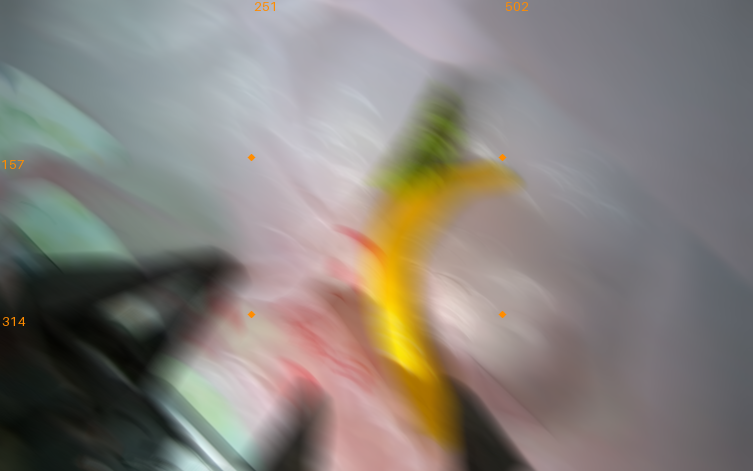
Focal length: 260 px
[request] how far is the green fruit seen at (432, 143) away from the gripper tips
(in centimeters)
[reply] About 13.5 cm.
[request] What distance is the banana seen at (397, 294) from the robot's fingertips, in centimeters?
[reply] About 8.1 cm.
